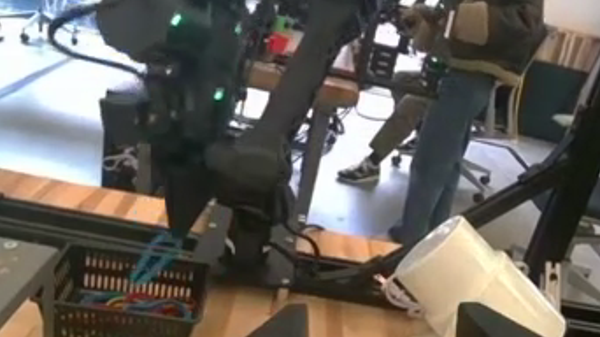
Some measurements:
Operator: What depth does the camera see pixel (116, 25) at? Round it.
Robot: around 45cm
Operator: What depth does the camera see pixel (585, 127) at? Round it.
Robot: around 61cm
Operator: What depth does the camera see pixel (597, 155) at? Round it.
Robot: around 61cm
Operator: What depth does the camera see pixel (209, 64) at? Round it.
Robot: around 49cm
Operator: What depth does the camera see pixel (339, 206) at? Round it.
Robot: around 286cm
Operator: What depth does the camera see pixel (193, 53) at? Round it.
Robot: around 48cm
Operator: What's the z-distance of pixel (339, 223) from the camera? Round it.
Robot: around 267cm
